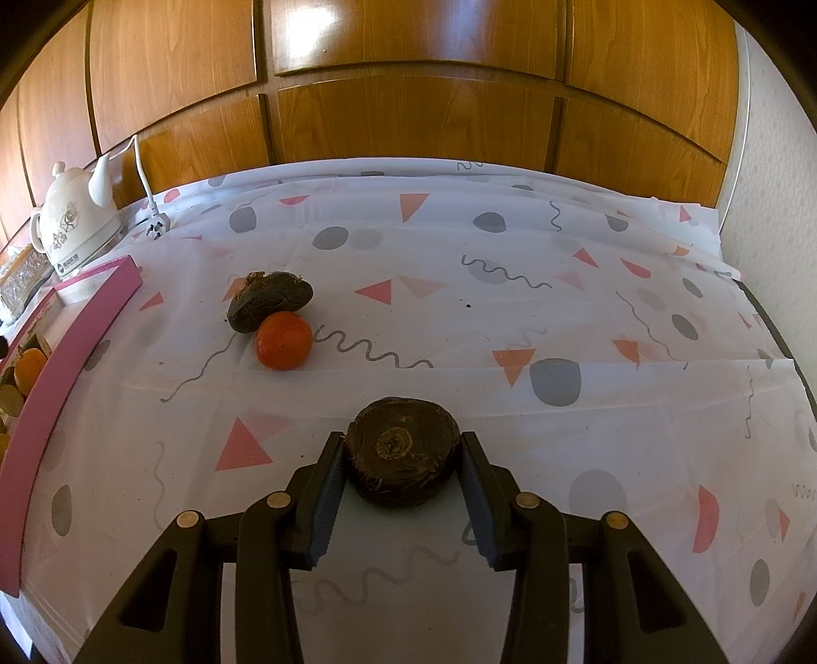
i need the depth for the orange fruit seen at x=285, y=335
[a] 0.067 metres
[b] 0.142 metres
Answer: b
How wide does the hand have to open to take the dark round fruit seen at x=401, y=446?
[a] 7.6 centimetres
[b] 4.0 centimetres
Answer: b
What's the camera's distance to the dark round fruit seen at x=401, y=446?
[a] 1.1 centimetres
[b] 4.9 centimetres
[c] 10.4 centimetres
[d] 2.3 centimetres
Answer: c
